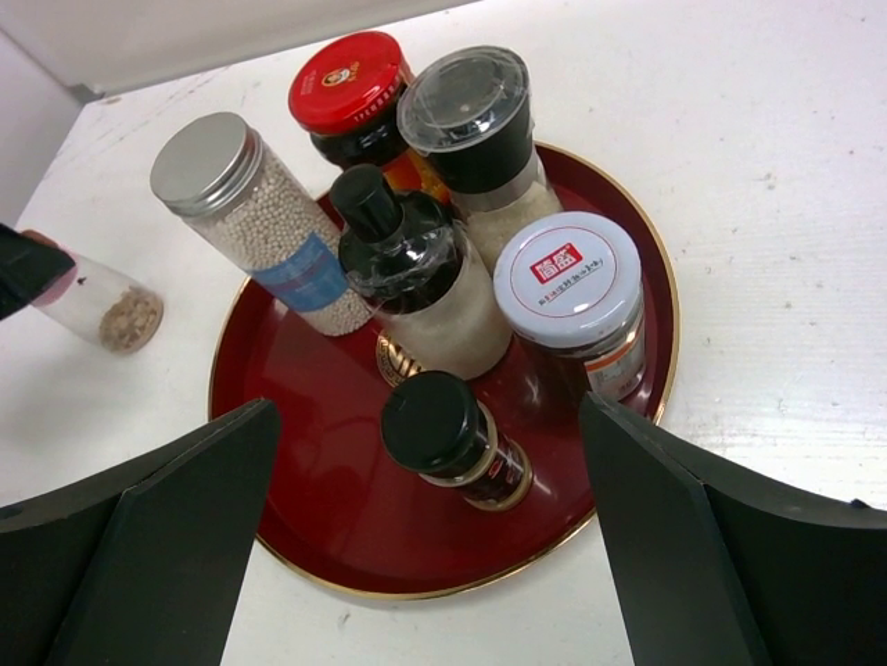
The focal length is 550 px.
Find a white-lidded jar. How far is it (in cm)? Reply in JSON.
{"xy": [568, 285], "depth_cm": 22.4}
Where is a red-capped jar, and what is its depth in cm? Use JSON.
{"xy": [347, 93], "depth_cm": 26.9}
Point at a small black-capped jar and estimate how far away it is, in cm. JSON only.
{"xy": [441, 436], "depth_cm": 20.4}
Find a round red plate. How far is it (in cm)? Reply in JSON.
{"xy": [349, 519], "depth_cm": 31.8}
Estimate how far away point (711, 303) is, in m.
0.302
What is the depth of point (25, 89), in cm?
70.7
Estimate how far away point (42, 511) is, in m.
0.075
